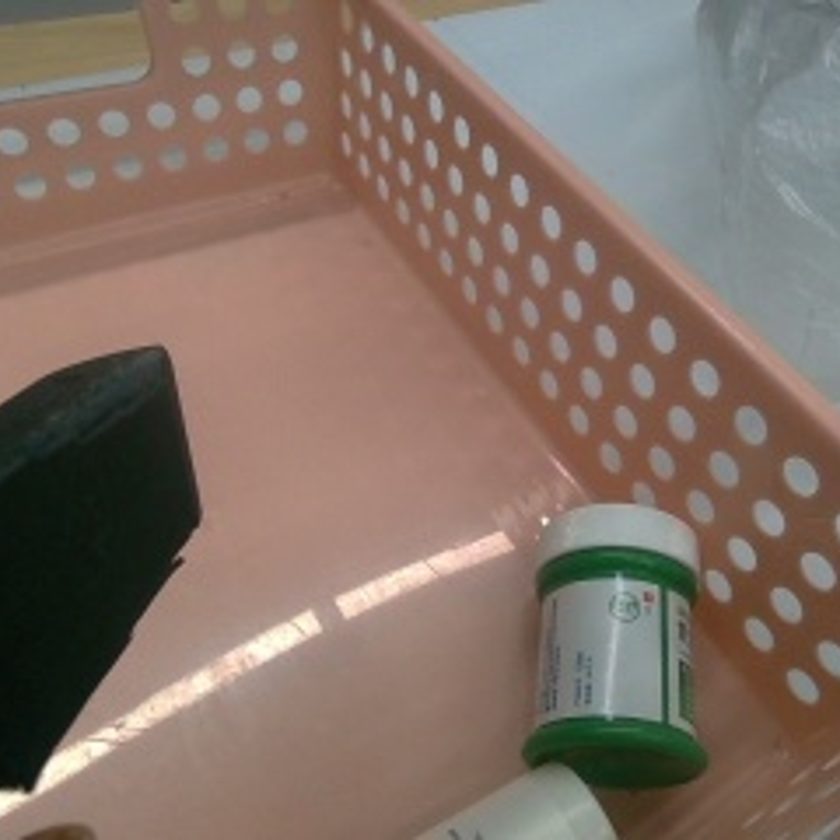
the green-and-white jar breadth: 33 mm
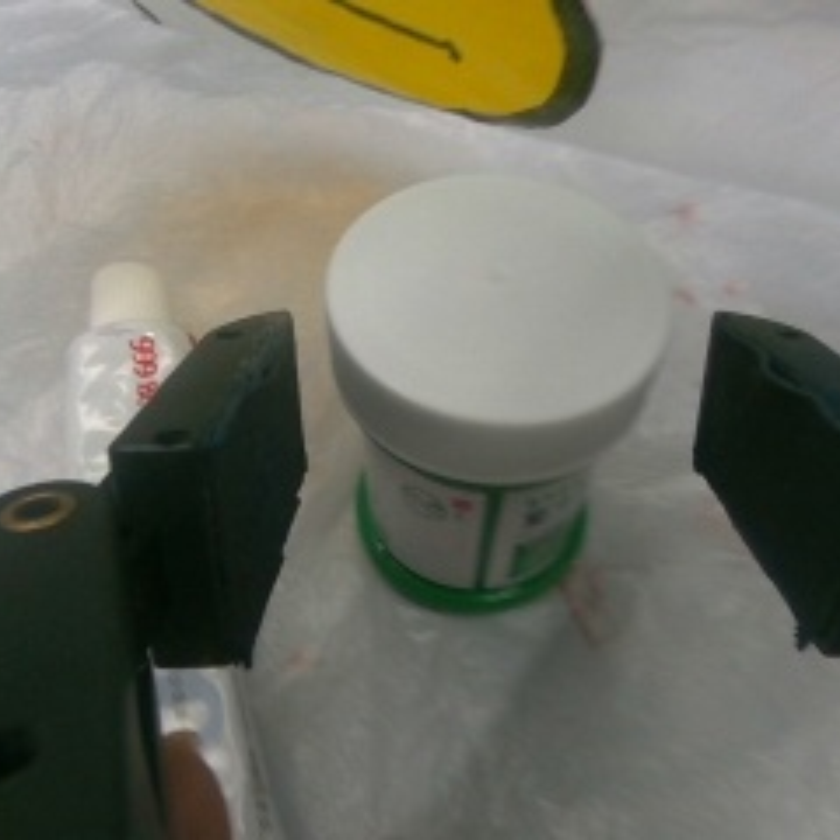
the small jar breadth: 33 mm
